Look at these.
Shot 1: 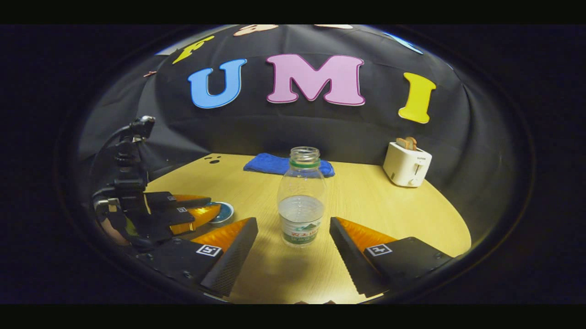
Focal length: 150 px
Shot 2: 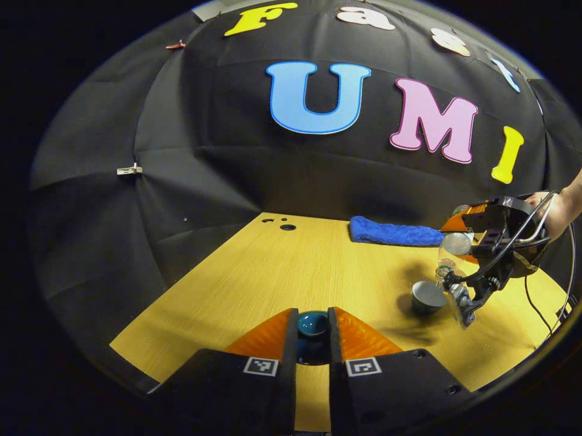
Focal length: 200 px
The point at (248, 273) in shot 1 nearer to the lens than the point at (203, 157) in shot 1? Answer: Yes
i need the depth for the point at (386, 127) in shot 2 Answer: Around 0.503 meters
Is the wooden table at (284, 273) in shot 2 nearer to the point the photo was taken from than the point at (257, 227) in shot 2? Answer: Yes
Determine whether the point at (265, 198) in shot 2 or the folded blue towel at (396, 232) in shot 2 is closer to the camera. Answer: The folded blue towel at (396, 232) in shot 2
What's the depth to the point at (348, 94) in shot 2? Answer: Around 0.466 meters
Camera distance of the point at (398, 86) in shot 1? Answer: Around 0.365 meters
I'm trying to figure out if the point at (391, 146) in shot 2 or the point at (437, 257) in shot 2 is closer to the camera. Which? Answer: The point at (437, 257) in shot 2
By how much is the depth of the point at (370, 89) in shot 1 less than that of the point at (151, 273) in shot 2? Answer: 0.175 meters
